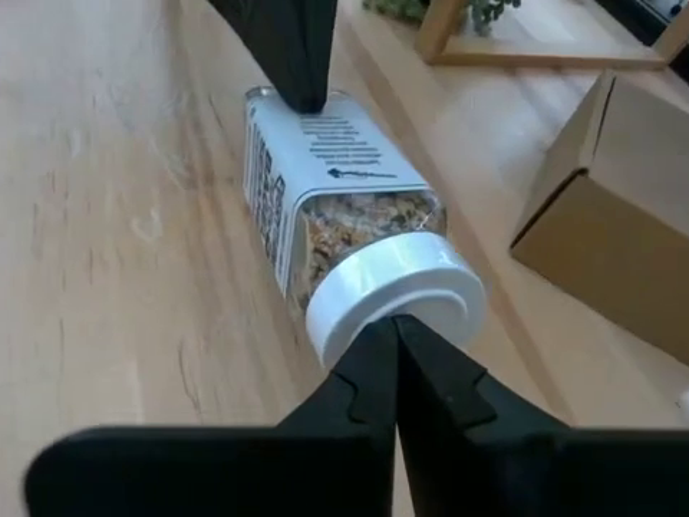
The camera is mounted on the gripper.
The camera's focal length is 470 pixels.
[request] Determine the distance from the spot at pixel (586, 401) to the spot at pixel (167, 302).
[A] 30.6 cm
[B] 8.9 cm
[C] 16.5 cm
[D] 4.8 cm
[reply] C
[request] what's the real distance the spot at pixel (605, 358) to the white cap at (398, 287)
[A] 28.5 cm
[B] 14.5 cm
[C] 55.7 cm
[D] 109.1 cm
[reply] B
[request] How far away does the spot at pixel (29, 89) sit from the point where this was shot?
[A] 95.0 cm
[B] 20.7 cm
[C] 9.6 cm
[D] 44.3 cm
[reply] B
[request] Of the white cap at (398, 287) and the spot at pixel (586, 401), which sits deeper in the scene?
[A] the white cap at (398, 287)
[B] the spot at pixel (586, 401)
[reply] B
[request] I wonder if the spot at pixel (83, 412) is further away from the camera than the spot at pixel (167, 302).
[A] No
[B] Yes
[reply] A
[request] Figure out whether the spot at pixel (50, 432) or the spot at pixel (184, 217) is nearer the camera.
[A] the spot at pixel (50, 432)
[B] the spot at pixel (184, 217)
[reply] A
